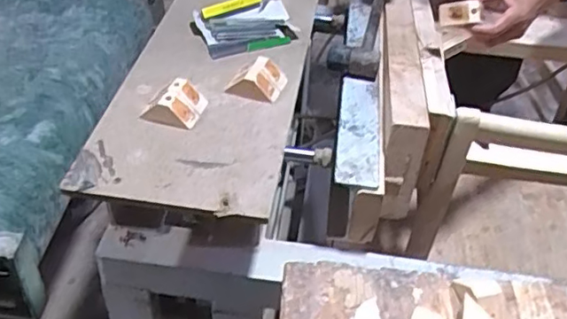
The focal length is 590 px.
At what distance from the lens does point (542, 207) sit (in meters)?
1.421

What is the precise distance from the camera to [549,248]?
1359 mm

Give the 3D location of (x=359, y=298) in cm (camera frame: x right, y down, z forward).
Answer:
(9.1, 16.7, 71.1)

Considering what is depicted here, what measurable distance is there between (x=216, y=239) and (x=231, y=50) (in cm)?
33.8

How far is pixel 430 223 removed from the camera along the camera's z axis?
0.995 meters

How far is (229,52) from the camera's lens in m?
1.005

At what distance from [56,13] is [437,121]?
0.888 m

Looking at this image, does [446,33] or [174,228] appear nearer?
[174,228]

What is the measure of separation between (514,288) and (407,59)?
0.419 meters

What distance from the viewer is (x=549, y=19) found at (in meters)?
1.258

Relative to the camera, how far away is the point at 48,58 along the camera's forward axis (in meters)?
1.194

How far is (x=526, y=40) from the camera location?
123.7 cm

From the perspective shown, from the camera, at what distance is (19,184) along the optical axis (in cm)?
97.2

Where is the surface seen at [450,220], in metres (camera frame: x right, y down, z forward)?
(0.395, 0.143, 1.395)

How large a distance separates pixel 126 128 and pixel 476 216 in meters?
0.901

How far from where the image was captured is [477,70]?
138.6 centimetres

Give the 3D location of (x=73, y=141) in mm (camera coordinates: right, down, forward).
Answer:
(-383, -33, 1079)

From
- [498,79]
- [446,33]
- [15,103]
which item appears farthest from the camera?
[498,79]

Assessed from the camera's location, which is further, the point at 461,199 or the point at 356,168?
the point at 461,199

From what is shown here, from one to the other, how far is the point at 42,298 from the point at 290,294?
476mm

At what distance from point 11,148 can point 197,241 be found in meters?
0.390

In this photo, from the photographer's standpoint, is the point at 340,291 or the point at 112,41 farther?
the point at 112,41

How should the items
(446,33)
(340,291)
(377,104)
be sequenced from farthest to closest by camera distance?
(446,33) > (377,104) > (340,291)
